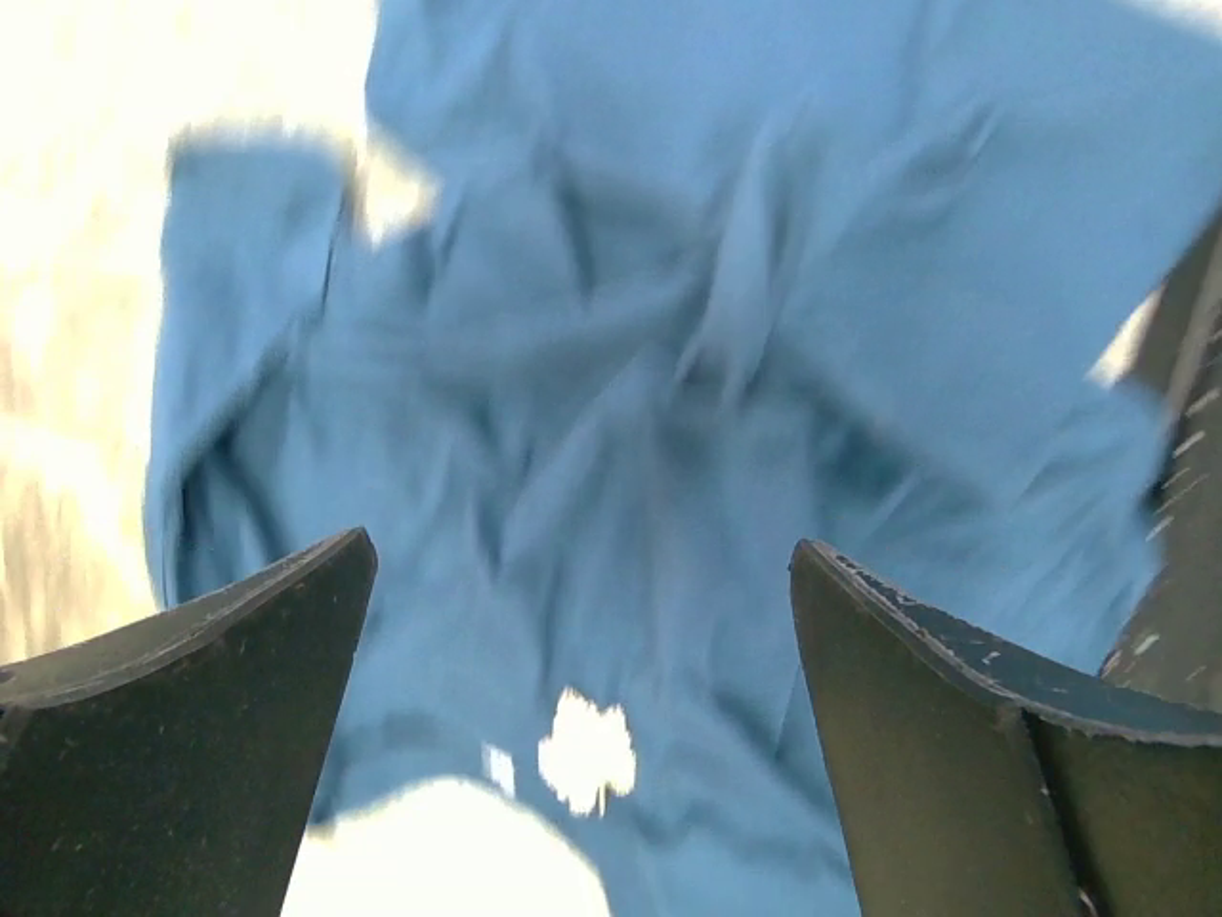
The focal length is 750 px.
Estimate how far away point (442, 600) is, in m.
0.325
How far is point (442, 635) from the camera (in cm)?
32.2
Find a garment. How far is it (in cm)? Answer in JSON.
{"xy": [770, 276], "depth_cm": 25.7}
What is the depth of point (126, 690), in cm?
7.5
